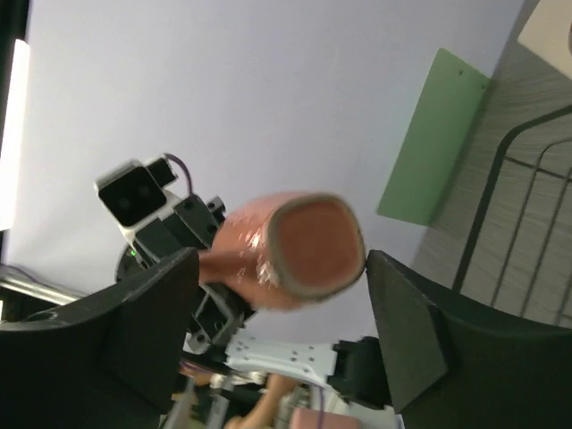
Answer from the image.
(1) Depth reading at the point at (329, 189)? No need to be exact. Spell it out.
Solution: seventy-six centimetres
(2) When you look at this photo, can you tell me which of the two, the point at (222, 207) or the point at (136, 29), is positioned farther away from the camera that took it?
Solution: the point at (136, 29)
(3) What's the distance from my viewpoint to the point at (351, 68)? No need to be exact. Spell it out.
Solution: seventy centimetres
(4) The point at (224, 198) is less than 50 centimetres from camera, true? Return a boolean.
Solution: false
